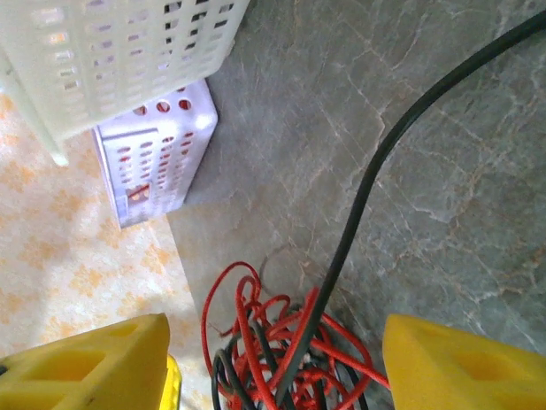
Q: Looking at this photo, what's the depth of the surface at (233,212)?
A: The surface at (233,212) sits about 11.1 in away.
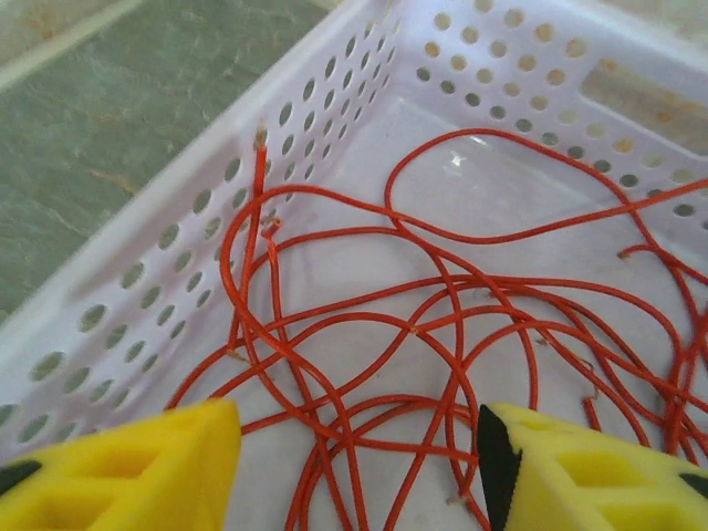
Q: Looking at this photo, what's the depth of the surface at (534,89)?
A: The surface at (534,89) sits about 8.2 in away.
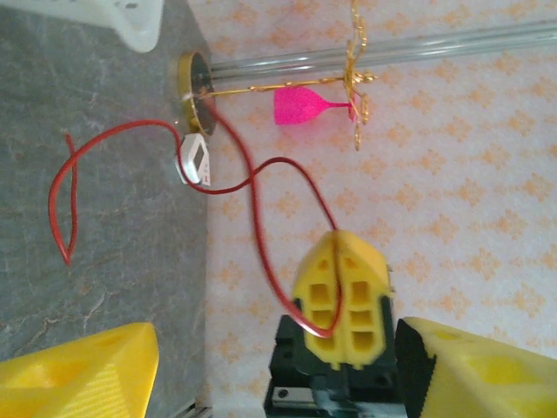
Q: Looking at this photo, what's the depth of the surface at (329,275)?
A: The surface at (329,275) sits about 6.6 in away.
